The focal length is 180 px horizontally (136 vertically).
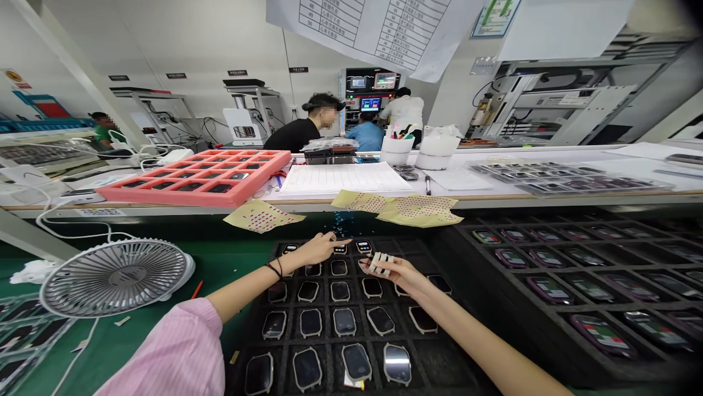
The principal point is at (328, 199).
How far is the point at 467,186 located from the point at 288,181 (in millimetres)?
425

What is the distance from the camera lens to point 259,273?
0.32m

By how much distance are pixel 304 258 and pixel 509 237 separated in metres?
0.46

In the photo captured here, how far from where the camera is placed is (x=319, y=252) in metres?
0.38

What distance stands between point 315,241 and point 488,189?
0.42 m

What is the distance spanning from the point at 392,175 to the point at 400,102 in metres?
2.29

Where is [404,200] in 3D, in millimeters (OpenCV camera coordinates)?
(163, 4, 377)

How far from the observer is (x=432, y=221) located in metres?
0.42

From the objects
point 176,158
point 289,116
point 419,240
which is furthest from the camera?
point 289,116

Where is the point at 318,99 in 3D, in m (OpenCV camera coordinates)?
(-0.068, -0.841, 1.106)

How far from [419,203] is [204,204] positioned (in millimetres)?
447

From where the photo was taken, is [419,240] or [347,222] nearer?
[419,240]

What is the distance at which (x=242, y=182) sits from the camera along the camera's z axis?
0.38 meters

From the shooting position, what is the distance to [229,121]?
2055 mm

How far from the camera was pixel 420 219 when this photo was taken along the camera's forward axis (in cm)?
41.8

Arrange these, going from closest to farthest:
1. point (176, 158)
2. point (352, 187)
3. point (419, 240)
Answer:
point (352, 187)
point (419, 240)
point (176, 158)

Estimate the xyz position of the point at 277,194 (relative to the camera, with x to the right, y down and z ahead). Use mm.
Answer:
(-113, -14, 385)

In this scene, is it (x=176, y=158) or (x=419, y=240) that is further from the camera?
(x=176, y=158)

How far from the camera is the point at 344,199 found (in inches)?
14.28

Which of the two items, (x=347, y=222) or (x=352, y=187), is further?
(x=347, y=222)

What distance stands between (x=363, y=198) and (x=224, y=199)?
0.904ft

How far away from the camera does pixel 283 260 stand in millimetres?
344

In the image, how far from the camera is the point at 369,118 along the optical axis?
217.4 centimetres
